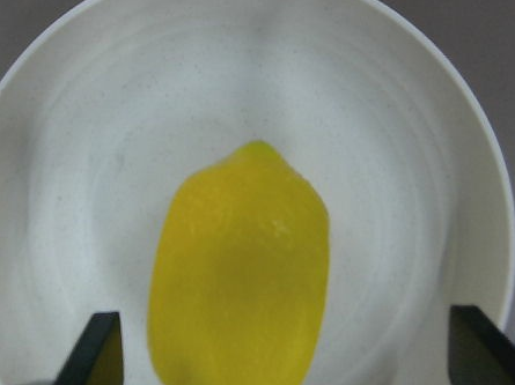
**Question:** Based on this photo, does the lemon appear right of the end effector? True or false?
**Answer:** False

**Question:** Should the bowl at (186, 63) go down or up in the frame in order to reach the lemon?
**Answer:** down

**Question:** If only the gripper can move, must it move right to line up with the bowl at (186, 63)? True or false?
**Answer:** False

